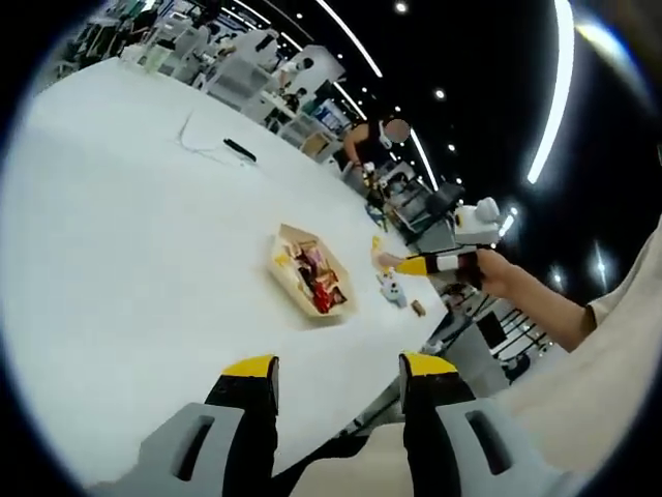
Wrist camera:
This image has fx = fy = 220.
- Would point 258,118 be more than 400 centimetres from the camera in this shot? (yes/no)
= no
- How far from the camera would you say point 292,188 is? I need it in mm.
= 676
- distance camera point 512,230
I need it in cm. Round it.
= 366
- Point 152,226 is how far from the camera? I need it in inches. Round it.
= 8
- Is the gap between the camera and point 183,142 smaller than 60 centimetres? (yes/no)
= yes
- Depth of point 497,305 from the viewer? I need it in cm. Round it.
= 480
